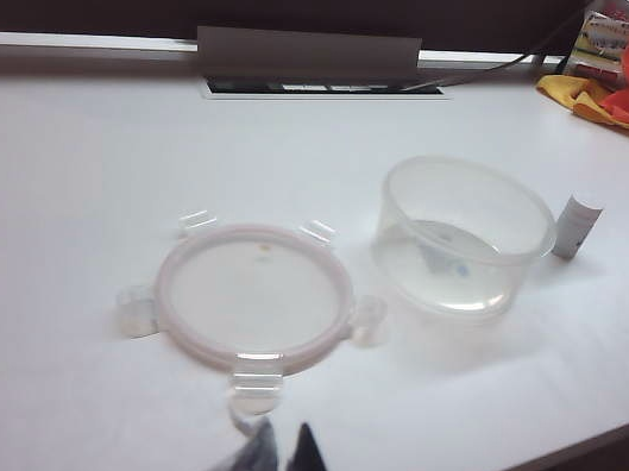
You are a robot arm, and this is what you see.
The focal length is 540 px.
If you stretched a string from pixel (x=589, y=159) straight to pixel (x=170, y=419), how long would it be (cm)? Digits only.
67.9

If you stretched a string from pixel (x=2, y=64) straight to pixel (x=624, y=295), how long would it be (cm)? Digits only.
76.1

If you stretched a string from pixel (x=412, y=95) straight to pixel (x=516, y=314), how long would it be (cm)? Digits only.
46.4

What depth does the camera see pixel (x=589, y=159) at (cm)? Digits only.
76.4

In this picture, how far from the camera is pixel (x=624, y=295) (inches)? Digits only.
20.7

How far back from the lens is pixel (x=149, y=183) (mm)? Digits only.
544

